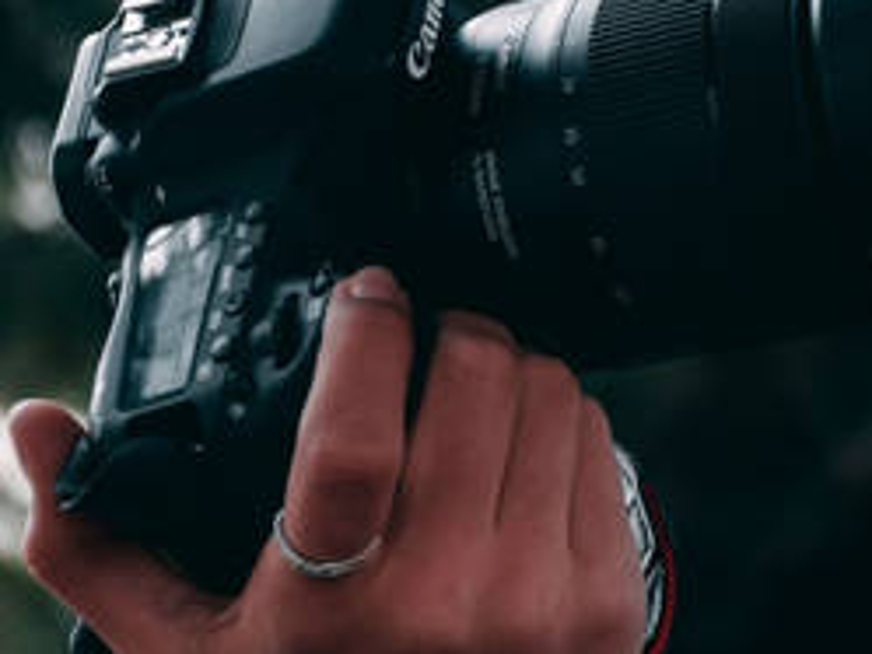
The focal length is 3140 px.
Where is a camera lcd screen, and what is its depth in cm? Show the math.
Pixel: (169, 306)
Edge pixels: (141, 403), (194, 215)
Apparent size = sqrt((194 - 141)**2 + (403 - 215)**2) = 195 px
Actual size ~ 3.7 cm
Distance from the camera = focal length * actual size / apparent size = 3140 * 3.7 / 195 = 59.6 cm
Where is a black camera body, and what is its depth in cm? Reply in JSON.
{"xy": [236, 211], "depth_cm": 59.2}
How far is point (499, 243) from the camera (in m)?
0.60
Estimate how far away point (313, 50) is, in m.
0.59
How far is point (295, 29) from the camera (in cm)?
60.0
